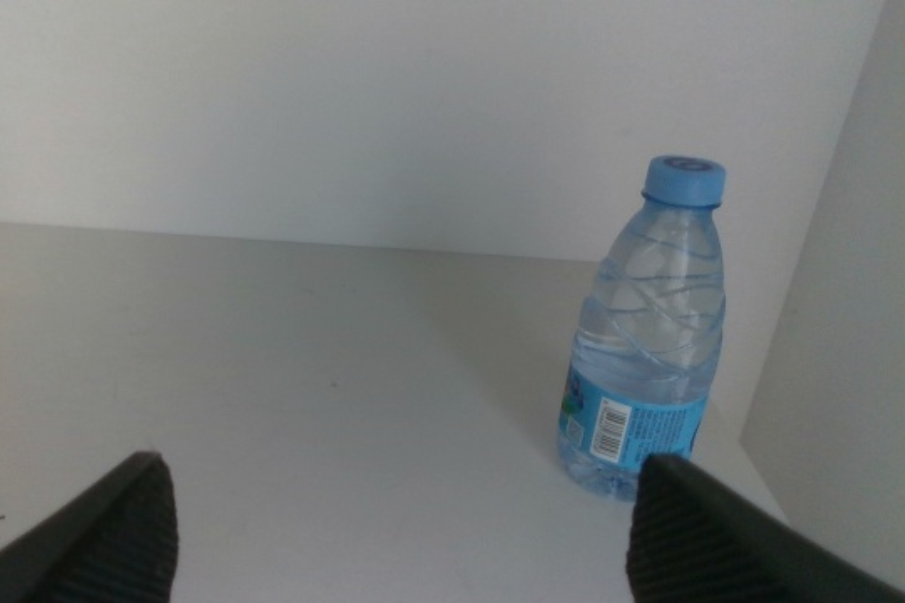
How much left-right adjustment before the fingers are lined up with the bottle at 654,309?
Right by 11.8 cm.
Robot, how far forward along the approach axis is the bottle at 654,309 from your fingertips?
21.2 cm.
